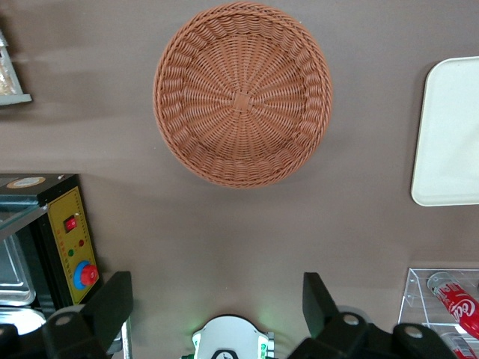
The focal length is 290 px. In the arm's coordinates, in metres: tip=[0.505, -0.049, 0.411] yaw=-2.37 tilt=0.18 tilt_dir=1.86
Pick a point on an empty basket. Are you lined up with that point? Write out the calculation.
Empty basket: at (244, 93)
Where the gripper would land: (251, 143)
Error right in the image ≈ -0.012 m
Error up in the image ≈ 0.088 m
Image right, in the arm's axes = (cos(yaw), sin(yaw)) = (cos(-2.37), sin(-2.37)) = (-0.717, -0.697)
Image up, in the arm's axes = (-sin(yaw), cos(yaw)) = (0.697, -0.717)
Move = error right × image right + error up × image up = -0.012 × (-0.717, -0.697) + 0.088 × (0.697, -0.717) = (0.070, -0.055) m
Goal = tip + move = (0.505, -0.049) + (0.070, -0.055) = (0.575, -0.104) m
Length of the move = √(0.070² + (-0.055)²) = 0.089 m
Lined up (within 0.02 m)? 0.089 ≥ 0.02, so no
